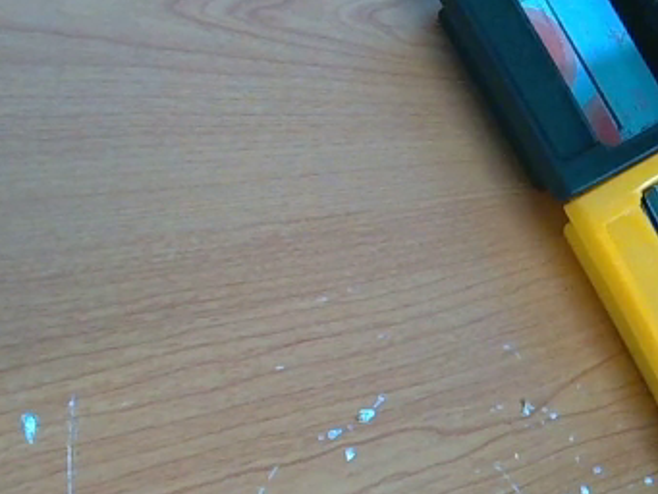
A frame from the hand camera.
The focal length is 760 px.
Give me the range from the camera to the spot at pixel (x=338, y=467). (in cm) A rough figure will do.
Answer:
~25 centimeters
Which sits further from the lens, the spot at pixel (x=141, y=0) or the spot at pixel (x=29, y=284)?
Answer:
the spot at pixel (x=141, y=0)
Estimate the depth separation of the spot at pixel (x=572, y=319) relative to the spot at pixel (x=269, y=276). (in cm) A rough figure will do.
Answer:
~8 centimeters
